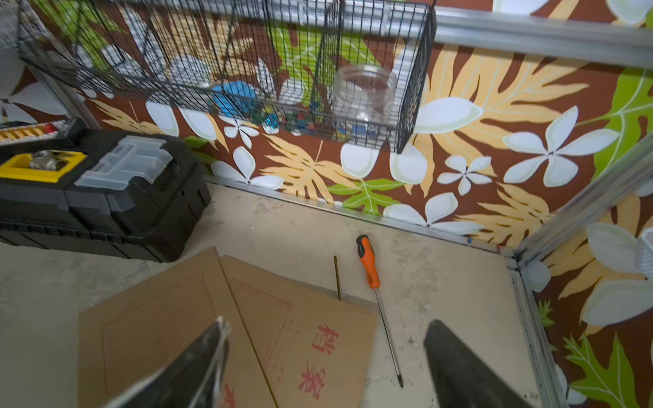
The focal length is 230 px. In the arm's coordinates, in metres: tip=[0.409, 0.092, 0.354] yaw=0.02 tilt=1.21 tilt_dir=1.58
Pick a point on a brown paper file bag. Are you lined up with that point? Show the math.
Brown paper file bag: pixel (311, 333)
Going straight down, the gripper lands at: (321, 403)
Error right in the picture ≈ -0.018 m
Error up in the picture ≈ 0.085 m
Picture right, in the arm's axes = (cos(yaw), sin(yaw)) = (cos(0.02), sin(0.02)) = (1.000, 0.020)
Picture up, in the arm's axes = (-sin(yaw), cos(yaw)) = (-0.020, 1.000)
Move = error right × picture right + error up × picture up = -0.018 × (1.000, 0.020) + 0.085 × (-0.020, 1.000) = (-0.020, 0.085) m
Goal = tip + move = (0.409, 0.092) + (-0.020, 0.085) = (0.389, 0.177) m
Length of the move = √((-0.020)² + 0.085²) = 0.087 m
Lined up (within 0.02 m)? 0.087 ≥ 0.02, so no
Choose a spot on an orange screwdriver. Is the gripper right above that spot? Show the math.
Orange screwdriver: pixel (366, 252)
Going straight down, the gripper lands at: (321, 403)
Error right in the picture ≈ 0.090 m
Error up in the picture ≈ 0.228 m
Picture right, in the arm's axes = (cos(yaw), sin(yaw)) = (cos(0.02), sin(0.02)) = (1.000, 0.020)
Picture up, in the arm's axes = (-sin(yaw), cos(yaw)) = (-0.020, 1.000)
Move = error right × picture right + error up × picture up = 0.090 × (1.000, 0.020) + 0.228 × (-0.020, 1.000) = (0.085, 0.230) m
Goal = tip + move = (0.409, 0.092) + (0.085, 0.230) = (0.494, 0.322) m
Length of the move = √(0.085² + 0.230²) = 0.245 m
Lined up (within 0.02 m)? 0.245 ≥ 0.02, so no
